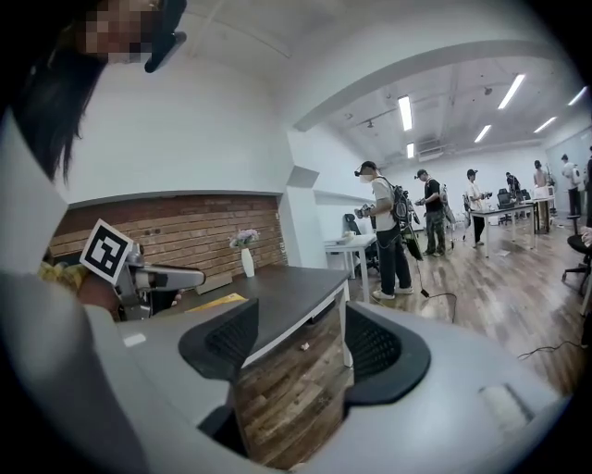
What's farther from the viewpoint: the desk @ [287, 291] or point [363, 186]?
point [363, 186]
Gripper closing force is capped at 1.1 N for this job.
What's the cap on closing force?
Closing force is capped at 1.1 N.
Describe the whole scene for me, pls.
The camera looks out over a gripper with two black textured fingers towards a dark table holding a white vase of flowers, next to a brick-patterned wall. On the left, someone with long dark hair is close to the camera, near a handheld device carrying a black and white square marker. On the right, several people stand around white tables in a bright room with a wood-look floor and strip lights on the ceiling.
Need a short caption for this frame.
Fisheye view from a gripper camera in a busy workroom with people standing at tables.
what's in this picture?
A wide-angle view past dark gripper fingers shows a dark-topped table with a vase of flowers by a brick-patterned wall, and several people working in an open room to the right.
